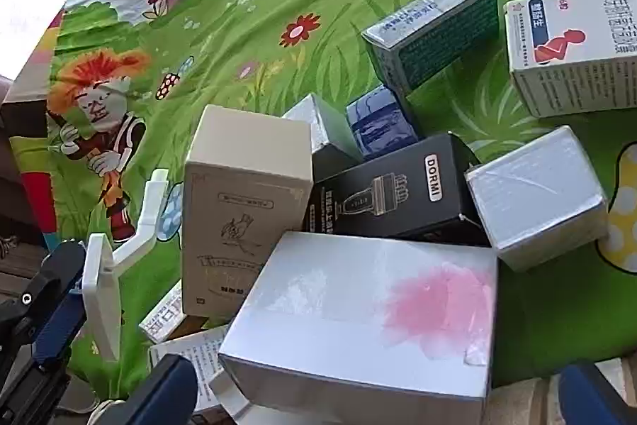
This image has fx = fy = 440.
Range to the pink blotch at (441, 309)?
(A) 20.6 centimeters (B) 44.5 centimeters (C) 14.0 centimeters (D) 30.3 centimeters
(C) 14.0 centimeters
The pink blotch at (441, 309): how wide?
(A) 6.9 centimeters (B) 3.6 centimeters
(B) 3.6 centimeters
